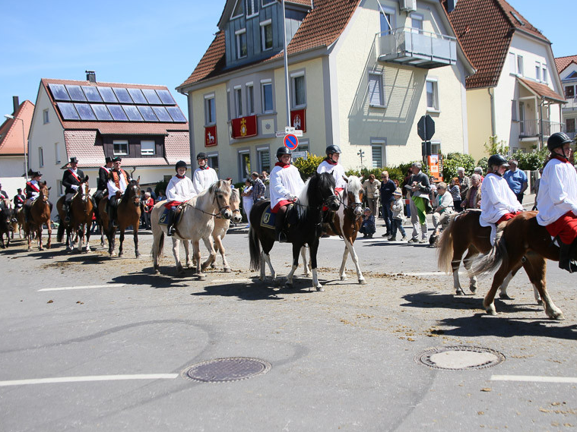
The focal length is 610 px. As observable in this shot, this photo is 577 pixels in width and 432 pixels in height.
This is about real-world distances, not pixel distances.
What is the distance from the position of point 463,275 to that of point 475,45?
35158 millimetres

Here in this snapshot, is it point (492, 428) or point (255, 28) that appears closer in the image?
point (492, 428)

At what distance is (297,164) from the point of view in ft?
89.2

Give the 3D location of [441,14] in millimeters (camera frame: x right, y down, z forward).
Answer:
(9096, -11988, 36202)

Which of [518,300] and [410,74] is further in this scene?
[410,74]

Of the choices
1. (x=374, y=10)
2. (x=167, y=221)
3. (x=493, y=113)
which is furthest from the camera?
(x=493, y=113)

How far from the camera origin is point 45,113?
5480 centimetres

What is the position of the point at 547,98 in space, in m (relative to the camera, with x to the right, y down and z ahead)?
(18.66, -8.49, 43.26)

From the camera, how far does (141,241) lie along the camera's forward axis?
73.6 ft

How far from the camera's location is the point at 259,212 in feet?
37.4

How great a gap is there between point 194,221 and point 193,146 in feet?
95.7

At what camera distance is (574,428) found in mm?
4134

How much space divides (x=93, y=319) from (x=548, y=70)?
46.0 metres

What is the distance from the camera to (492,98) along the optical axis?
39.5m

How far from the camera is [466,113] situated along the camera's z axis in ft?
126

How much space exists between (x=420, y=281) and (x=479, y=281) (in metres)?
1.01

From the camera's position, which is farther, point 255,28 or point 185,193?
point 255,28

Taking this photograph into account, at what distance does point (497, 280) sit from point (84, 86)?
54011 mm

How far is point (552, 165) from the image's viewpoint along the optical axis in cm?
705

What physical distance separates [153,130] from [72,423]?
169 ft

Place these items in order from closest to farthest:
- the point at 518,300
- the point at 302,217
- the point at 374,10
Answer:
the point at 518,300
the point at 302,217
the point at 374,10

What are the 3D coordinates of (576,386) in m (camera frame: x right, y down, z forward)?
(2.40, 1.42, 4.94)

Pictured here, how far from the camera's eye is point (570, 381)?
5078 mm
